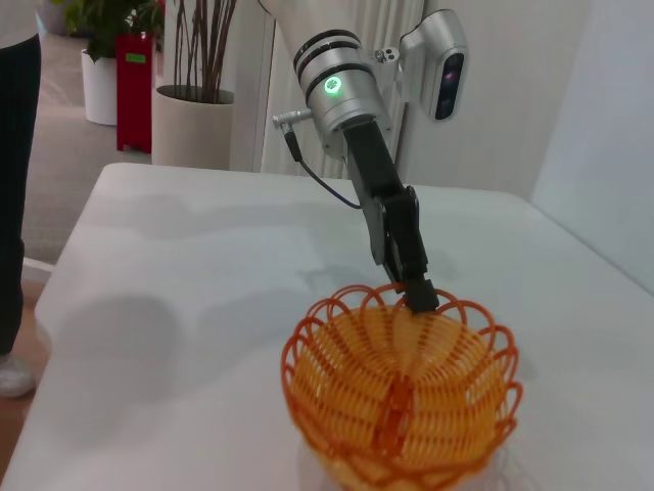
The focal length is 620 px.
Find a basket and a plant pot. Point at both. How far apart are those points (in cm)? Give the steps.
Basket: at (403, 399), depth ≈ 40.5 cm
Plant pot: at (191, 132), depth ≈ 216.6 cm
Difference in the image plane ≈ 73.5 cm
Depth difference = 216.6 - 40.5 = 176.1 cm
Straight-line distance = √(difference in the image plane² + depth difference²) = √(73.5² + 176.1²) = 190.8 cm
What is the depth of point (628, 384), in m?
0.495
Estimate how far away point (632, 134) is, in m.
0.716
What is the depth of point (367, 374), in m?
0.419
